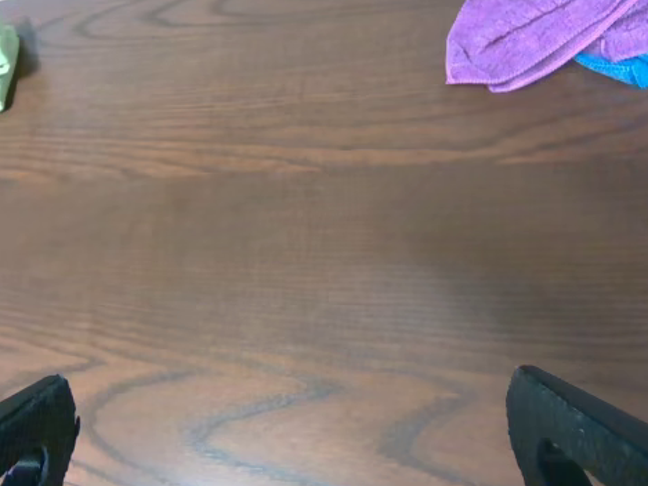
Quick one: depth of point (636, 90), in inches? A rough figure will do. The camera is 15 in from point (636, 90).
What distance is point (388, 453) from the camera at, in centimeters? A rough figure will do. Close to 29 cm.
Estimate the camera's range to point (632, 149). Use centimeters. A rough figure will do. It's 35 cm away.
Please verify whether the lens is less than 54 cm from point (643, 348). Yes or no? Yes
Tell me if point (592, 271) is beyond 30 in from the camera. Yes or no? No
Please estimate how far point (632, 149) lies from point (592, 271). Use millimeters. Close to 104 mm.
